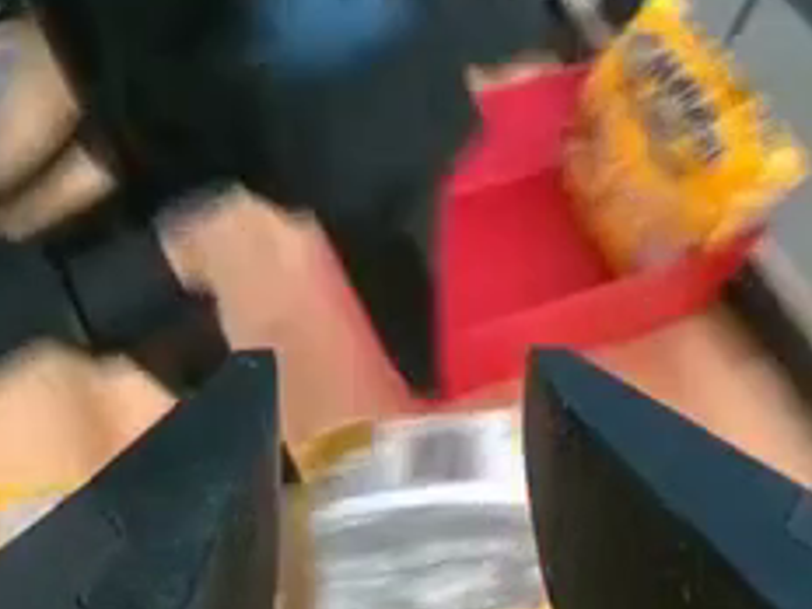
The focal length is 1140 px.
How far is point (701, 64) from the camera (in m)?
0.50
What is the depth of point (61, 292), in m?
0.25
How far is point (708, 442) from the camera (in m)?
0.08
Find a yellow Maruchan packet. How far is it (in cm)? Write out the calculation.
Location: (684, 159)
Edge pixels: (597, 60), (731, 240)
Apparent size = √((731 - 597)² + (240 - 60)²) = 224 px
Real size ≈ 10.5 cm
Distance from the camera = focal length × real size / apparent size = 1140 × 10.5 / 224 = 53.4 cm
